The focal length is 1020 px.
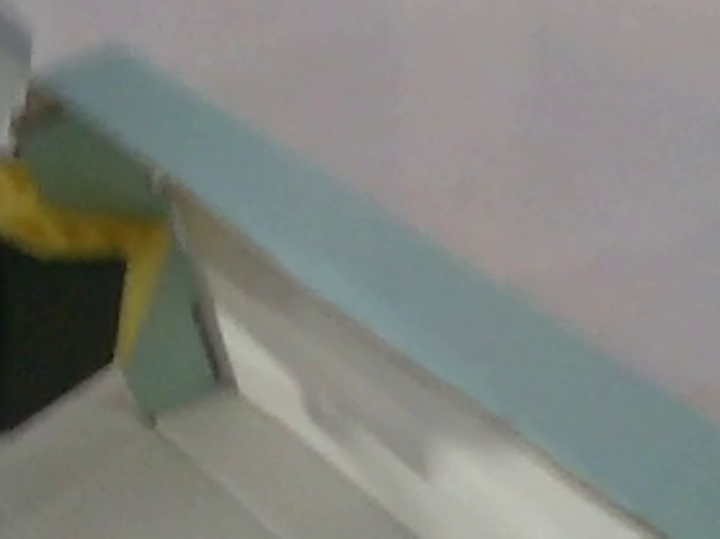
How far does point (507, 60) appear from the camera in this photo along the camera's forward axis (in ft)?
1.513

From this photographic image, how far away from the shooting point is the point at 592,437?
16.6cm

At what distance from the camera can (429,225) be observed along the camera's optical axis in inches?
15.35

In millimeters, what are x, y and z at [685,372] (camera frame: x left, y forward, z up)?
(-108, 338, -35)

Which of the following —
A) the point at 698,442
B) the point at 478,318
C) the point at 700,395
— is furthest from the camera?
the point at 700,395

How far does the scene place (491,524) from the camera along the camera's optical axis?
0.250 meters

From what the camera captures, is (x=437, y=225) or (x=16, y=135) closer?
(x=16, y=135)

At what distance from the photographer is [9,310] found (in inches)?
9.06

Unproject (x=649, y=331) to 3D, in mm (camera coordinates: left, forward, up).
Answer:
(-99, 351, -22)

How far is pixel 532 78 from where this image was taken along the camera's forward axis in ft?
1.482

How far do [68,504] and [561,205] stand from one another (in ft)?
0.699

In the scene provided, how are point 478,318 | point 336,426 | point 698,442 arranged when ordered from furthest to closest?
point 336,426
point 478,318
point 698,442

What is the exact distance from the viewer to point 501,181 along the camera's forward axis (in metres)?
0.405

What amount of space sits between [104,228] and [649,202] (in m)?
0.221

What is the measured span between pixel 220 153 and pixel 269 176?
0.014m

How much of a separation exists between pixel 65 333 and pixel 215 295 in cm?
6.1

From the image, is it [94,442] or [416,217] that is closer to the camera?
[94,442]

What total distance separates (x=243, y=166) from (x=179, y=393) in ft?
0.434

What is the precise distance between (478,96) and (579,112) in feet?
0.141

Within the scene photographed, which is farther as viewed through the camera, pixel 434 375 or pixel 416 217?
pixel 416 217

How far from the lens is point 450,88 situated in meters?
0.447

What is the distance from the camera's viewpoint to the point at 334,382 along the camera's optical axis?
280 millimetres

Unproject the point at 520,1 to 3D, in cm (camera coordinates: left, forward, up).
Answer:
(-7.5, 49.4, 12.6)
